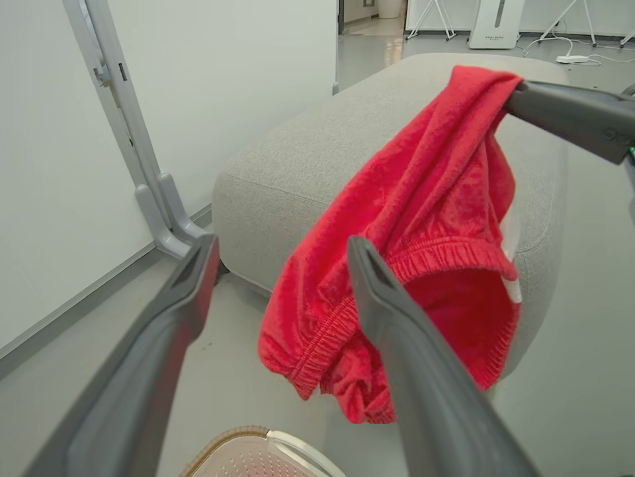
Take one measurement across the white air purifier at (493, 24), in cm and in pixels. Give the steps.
Physical size: about 35.3 cm
Edge pixels: (475, 24), (519, 24)
Size in pixels = 519 - 475 = 44 px
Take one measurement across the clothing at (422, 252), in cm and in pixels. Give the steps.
Physical size: about 20.2 cm
Edge pixels: (348, 417), (505, 72)
Size in pixels = sqrt((505 - 348)^2 + (417 - 72)^2) = 379 px
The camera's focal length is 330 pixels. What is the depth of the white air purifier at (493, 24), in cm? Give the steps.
Distance = focal length * physical size / size in pixels = 330 * 35.3 / 44 = 264.7 cm
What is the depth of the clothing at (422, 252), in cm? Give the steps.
Distance = focal length * physical size / size in pixels = 330 * 20.2 / 379 = 17.6 cm
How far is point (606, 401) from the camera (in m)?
0.505
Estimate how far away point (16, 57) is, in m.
0.515
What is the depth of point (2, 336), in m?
0.617
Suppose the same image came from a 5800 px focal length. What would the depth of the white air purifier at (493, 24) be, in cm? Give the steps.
Distance = focal length * physical size / size in pixels = 5800 * 35.3 / 44 = 4653.2 cm
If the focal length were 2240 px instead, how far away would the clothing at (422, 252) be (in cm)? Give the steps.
Distance = focal length * physical size / size in pixels = 2240 * 20.2 / 379 = 119.4 cm
